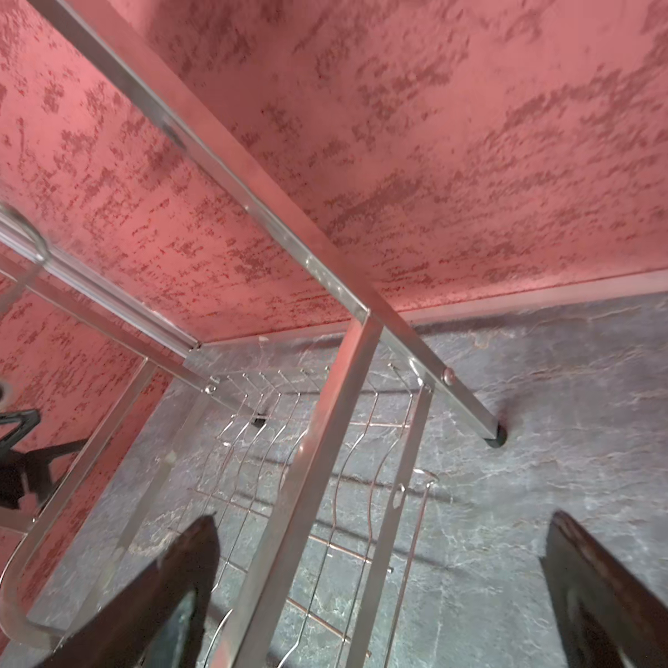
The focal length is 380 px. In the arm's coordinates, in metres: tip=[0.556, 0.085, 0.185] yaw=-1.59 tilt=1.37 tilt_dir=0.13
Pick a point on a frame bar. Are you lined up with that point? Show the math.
Frame bar: pixel (265, 588)
Spot straight below the gripper: (576, 660)
Error right in the image ≈ -0.056 m
Error up in the image ≈ 0.003 m
Image right, in the arm's axes = (cos(yaw), sin(yaw)) = (cos(-1.59), sin(-1.59)) = (-0.019, -1.000)
Image up, in the arm's axes = (-sin(yaw), cos(yaw)) = (1.000, -0.019)
Move = error right × image right + error up × image up = -0.056 × (-0.019, -1.000) + 0.003 × (1.000, -0.019) = (0.004, 0.056) m
Target = tip + move = (0.556, 0.085) + (0.004, 0.056) = (0.560, 0.141) m
Distance to move = √(0.004² + 0.056²) = 0.056 m
Lined up (within 0.02 m)? 0.056 ≥ 0.02, so no
